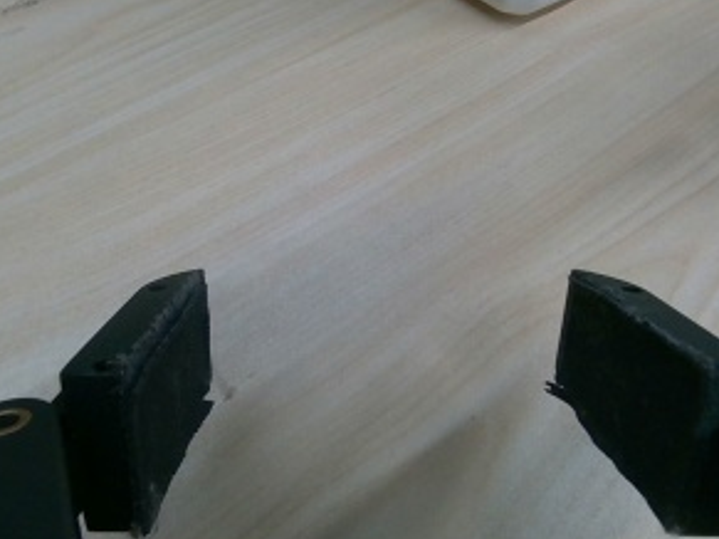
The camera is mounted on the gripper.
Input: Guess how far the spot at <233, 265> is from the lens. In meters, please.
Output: 0.136 meters
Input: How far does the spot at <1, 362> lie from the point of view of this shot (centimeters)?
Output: 11.9 centimeters
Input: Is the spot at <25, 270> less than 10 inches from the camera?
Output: yes
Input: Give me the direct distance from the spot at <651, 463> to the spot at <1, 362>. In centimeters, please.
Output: 13.0 centimeters
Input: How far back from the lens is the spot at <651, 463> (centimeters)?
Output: 7.7 centimeters
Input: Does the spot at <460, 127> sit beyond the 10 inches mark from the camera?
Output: no
